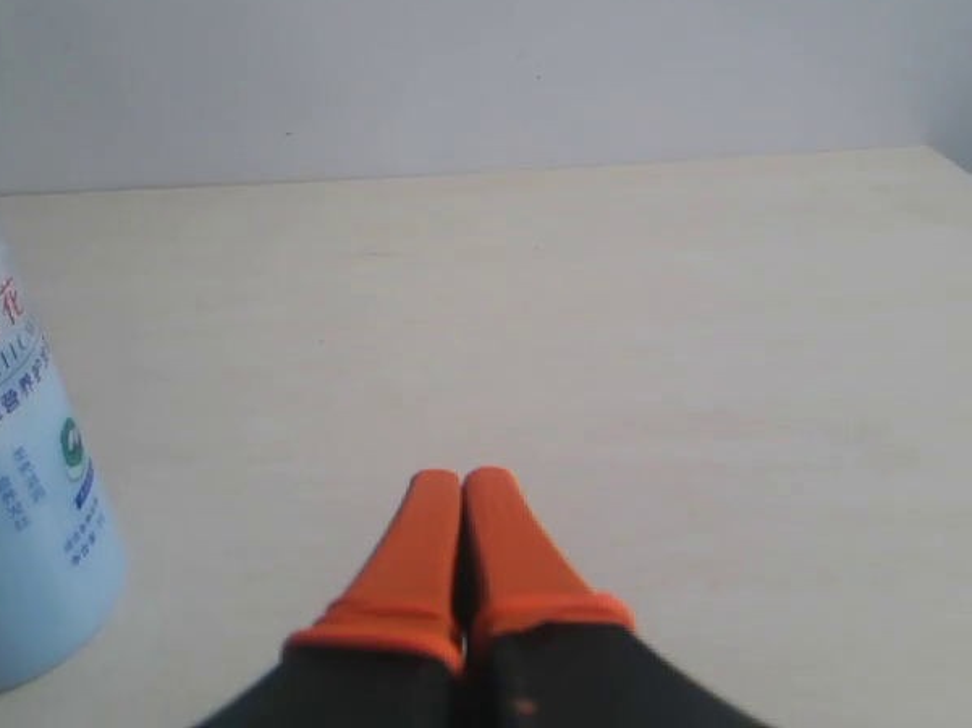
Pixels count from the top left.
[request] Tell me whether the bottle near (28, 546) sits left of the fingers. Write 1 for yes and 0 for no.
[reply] 1
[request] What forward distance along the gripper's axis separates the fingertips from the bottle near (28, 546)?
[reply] approx. 131 mm
